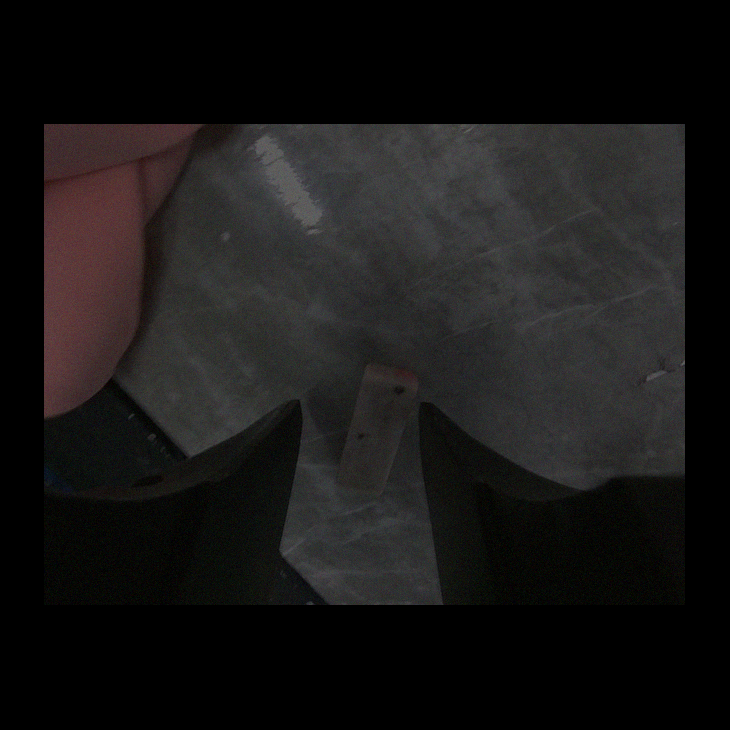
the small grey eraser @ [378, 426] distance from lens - 15.0 cm
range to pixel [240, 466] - 8.5 cm
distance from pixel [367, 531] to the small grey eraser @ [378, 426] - 6.8 cm
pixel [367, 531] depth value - 18.8 cm
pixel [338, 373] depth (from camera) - 15.5 cm
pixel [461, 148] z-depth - 11.9 cm
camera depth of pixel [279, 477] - 11.5 cm
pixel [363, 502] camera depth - 18.1 cm
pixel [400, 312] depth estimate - 14.2 cm
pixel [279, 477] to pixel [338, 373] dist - 5.1 cm
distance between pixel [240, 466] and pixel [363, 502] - 10.8 cm
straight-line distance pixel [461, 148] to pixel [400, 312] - 5.5 cm
